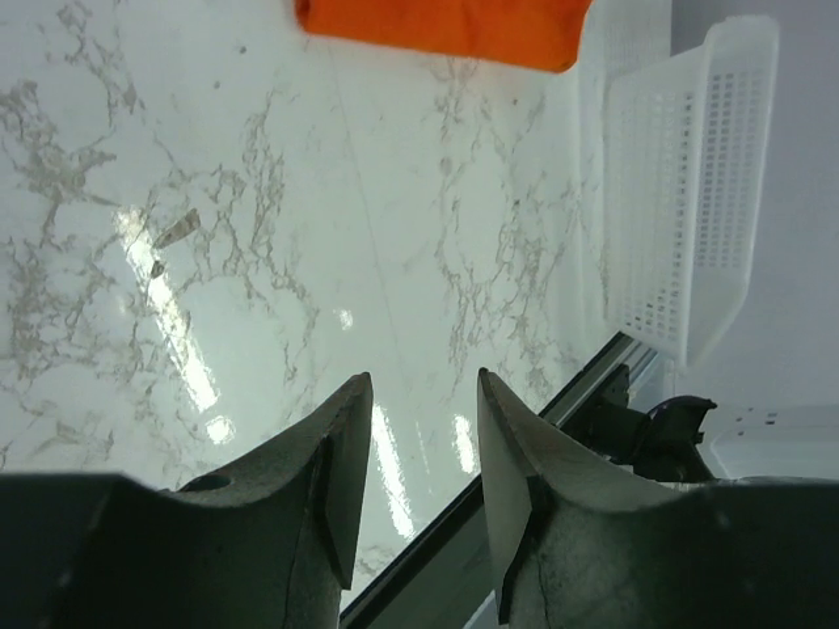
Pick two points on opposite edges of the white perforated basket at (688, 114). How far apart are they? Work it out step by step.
Actual size ≈ 29.2 cm
Edges: (659, 349), (696, 48)
Size in the image = √((696 − 659)² + (349 − 48)²) = 303 px
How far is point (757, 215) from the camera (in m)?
0.66
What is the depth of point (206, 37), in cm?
23.5
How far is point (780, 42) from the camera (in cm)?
60.1
